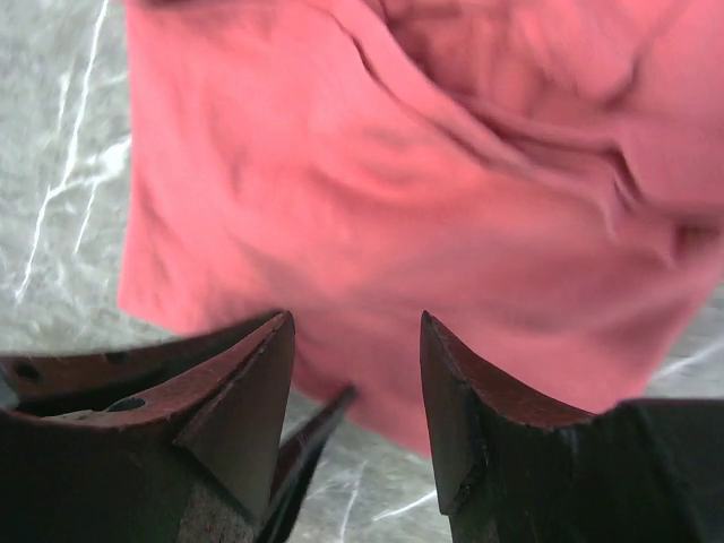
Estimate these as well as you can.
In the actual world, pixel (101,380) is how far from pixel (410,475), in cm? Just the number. 17.0
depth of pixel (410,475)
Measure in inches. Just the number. 10.0
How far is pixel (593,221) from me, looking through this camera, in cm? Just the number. 16.0
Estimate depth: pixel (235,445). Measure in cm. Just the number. 8.6
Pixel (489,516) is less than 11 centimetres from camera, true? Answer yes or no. yes
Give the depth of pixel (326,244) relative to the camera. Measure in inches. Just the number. 7.6
